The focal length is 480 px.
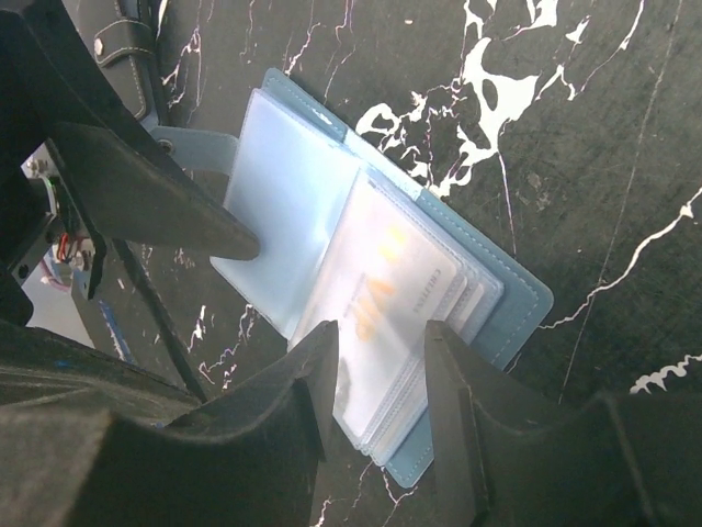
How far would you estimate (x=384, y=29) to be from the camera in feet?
0.560

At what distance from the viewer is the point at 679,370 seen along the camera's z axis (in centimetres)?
11.3

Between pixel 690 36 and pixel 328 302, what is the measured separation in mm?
142

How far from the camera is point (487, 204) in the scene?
0.148 metres

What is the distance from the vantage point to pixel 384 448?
179 millimetres

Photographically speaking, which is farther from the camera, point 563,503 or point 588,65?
point 588,65

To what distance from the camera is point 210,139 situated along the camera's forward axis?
0.795ft

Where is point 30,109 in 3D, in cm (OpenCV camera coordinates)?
(-11.7, -5.6, 18.3)

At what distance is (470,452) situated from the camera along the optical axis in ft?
0.246

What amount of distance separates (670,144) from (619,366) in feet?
0.194

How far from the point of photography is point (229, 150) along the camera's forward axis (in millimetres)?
246

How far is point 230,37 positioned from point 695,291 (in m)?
0.230

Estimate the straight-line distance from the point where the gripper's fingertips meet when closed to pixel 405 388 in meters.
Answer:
0.031

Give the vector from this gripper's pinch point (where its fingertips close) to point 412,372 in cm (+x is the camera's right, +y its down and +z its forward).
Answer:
(1.2, 1.7, 1.5)

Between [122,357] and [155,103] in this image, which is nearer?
[155,103]

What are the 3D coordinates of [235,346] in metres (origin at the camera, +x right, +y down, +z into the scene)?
(-0.066, 0.047, 0.277)

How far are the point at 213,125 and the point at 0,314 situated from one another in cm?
13.7

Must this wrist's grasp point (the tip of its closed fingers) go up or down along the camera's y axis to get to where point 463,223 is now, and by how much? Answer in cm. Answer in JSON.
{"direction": "up", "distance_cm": 3.4}

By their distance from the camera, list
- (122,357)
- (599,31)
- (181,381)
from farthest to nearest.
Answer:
(122,357)
(181,381)
(599,31)

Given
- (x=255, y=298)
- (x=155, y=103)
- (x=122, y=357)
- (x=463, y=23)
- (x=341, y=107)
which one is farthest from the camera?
(x=122, y=357)

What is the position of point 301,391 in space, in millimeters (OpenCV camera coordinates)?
(-9, 24, 92)

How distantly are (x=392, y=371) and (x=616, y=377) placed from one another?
7.4 centimetres

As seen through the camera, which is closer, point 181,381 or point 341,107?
point 341,107

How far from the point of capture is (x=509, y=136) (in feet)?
0.459

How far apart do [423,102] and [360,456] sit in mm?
148

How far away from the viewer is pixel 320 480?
0.760 feet

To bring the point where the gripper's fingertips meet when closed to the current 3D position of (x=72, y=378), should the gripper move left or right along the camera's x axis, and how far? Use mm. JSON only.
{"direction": "left", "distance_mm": 91}
